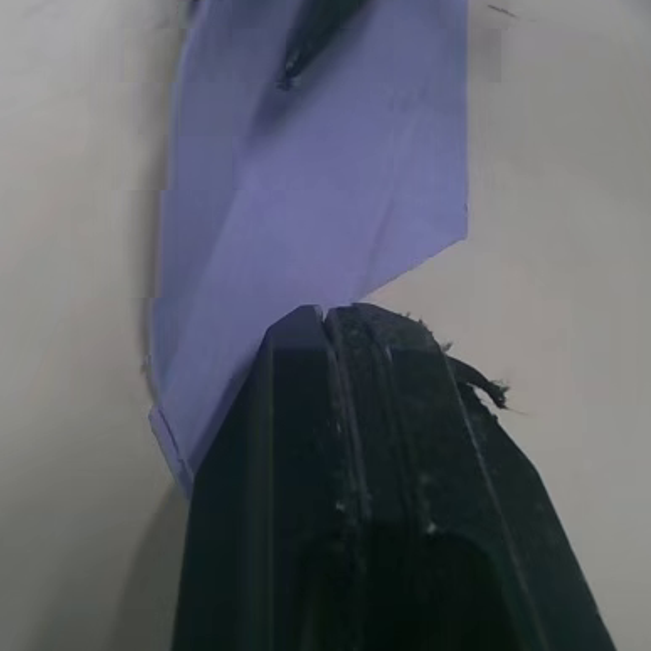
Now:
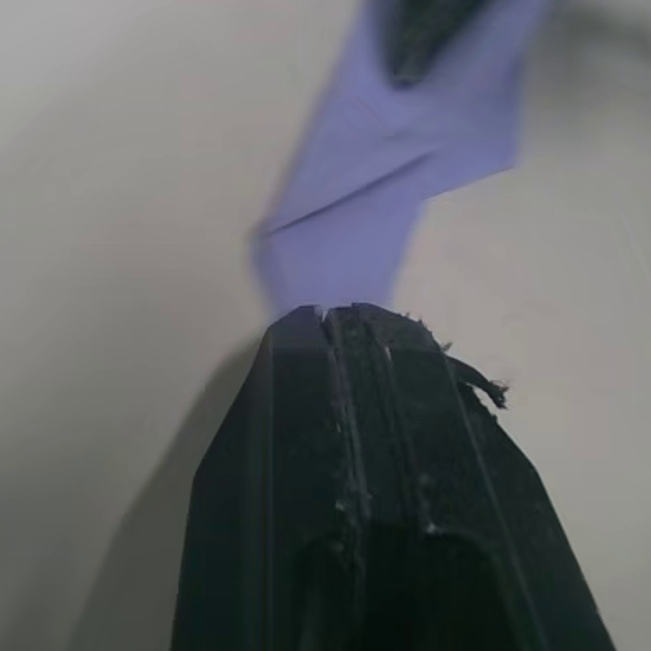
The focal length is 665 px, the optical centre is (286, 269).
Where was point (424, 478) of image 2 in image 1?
on the gripper
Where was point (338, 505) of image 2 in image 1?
on the gripper
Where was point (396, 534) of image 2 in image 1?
on the gripper
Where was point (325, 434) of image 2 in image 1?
on the gripper
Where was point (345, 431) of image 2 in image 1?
on the gripper
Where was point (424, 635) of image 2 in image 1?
on the gripper
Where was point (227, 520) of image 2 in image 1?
on the gripper
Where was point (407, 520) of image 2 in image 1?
on the gripper
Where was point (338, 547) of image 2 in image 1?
on the gripper
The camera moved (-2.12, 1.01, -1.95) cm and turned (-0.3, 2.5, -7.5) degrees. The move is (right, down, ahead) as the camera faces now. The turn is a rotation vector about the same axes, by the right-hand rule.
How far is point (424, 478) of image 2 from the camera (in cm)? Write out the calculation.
Match in image 1: it moves with the camera, so can't triangulate
Depth ≈ 5.9 cm
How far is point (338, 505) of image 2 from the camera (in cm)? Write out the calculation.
Match in image 1: it moves with the camera, so can't triangulate
Depth ≈ 5.7 cm
